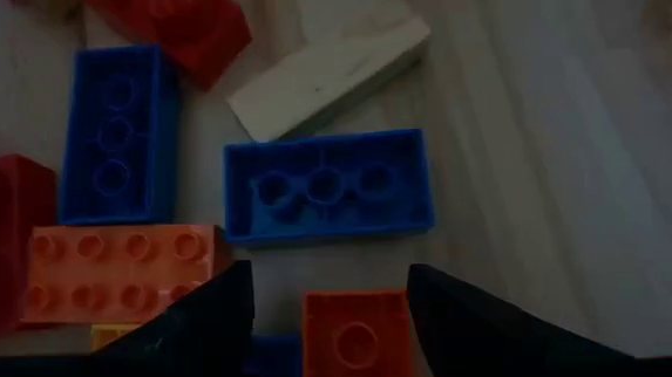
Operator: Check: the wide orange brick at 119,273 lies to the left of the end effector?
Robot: Yes.
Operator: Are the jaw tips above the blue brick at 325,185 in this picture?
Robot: No.
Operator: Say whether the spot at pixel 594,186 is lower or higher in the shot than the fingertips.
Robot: Higher.
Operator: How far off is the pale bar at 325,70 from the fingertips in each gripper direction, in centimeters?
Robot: Left by 0.2 cm, up by 5.5 cm, forward by 4.9 cm.
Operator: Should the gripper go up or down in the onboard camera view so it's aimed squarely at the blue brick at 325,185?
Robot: Up.
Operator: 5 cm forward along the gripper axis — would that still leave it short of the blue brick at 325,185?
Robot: No.
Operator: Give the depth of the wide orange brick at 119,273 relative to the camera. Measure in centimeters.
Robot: Approximately 12.0 cm.
